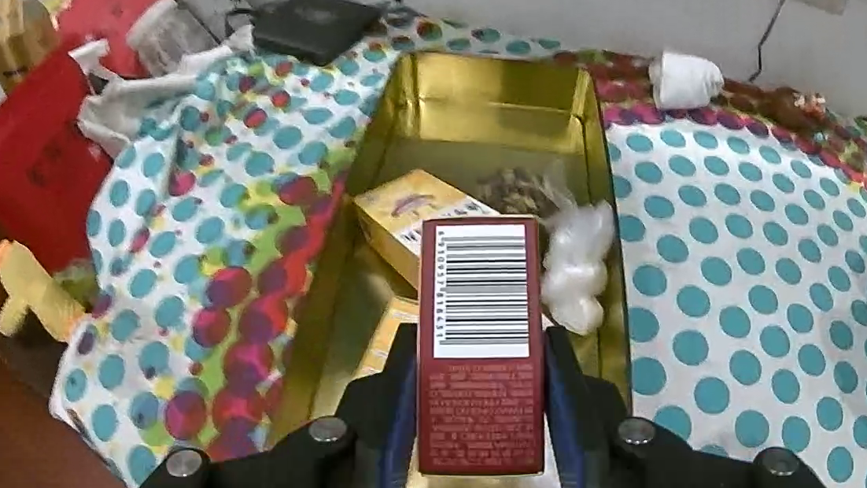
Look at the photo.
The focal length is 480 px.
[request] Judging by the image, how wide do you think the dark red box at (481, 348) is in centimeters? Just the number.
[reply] 2.7
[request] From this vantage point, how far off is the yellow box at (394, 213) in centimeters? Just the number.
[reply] 26.4
